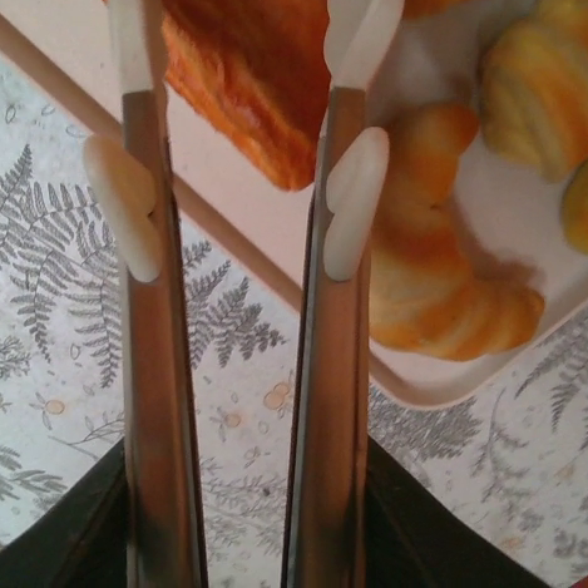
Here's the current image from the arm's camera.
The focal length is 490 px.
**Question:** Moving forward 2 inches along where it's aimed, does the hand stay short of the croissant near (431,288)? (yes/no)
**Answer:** Yes.

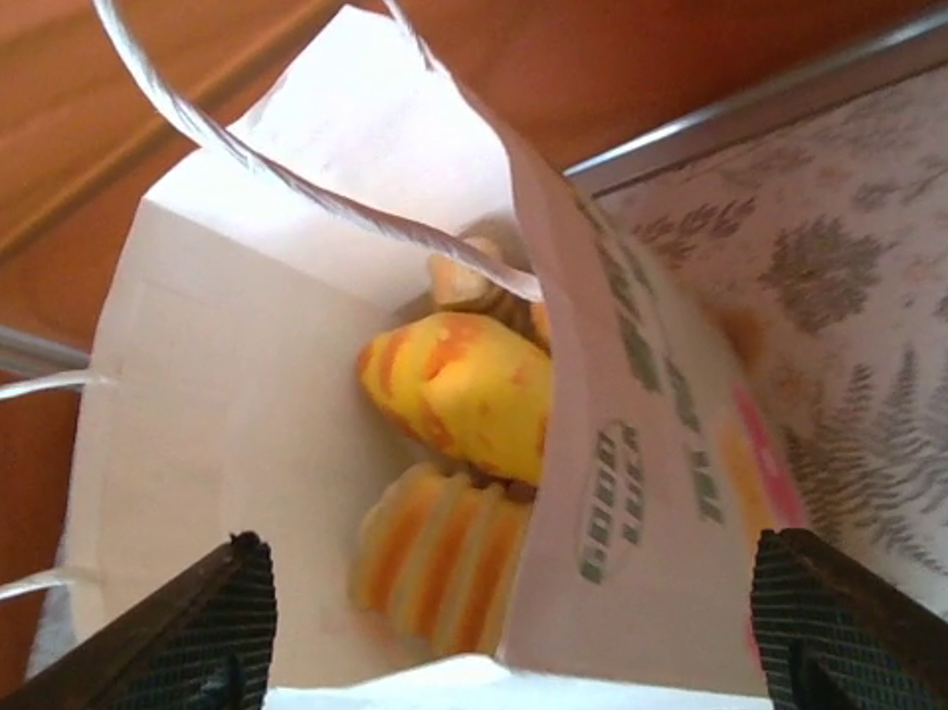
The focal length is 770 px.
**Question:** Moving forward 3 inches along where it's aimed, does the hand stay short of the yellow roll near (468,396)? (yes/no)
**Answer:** Yes.

